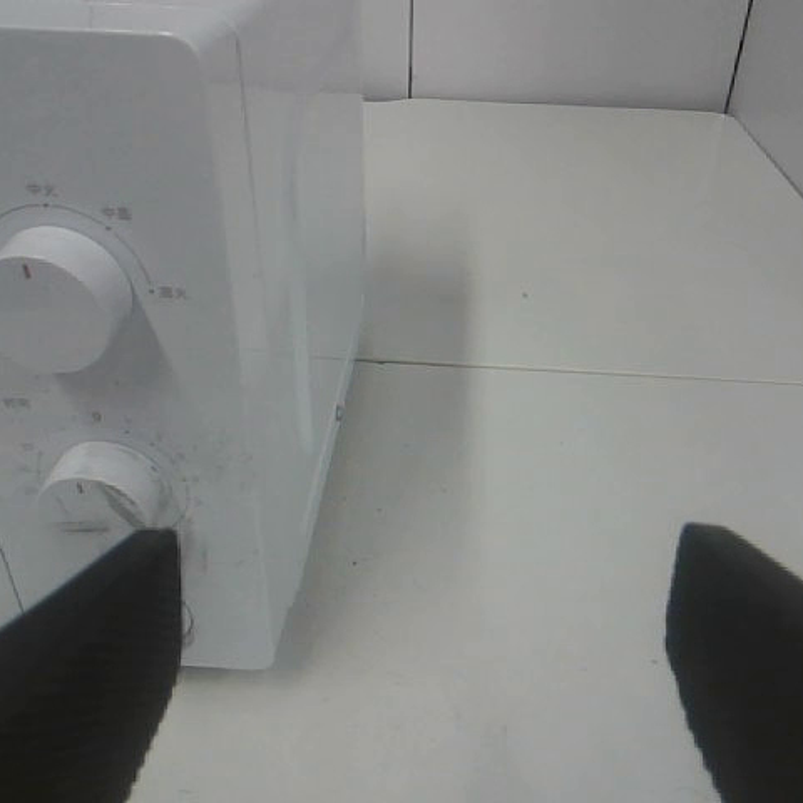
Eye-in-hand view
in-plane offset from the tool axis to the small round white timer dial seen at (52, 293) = Left by 9.5 cm and up by 1.3 cm
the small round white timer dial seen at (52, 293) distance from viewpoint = 21.8 cm
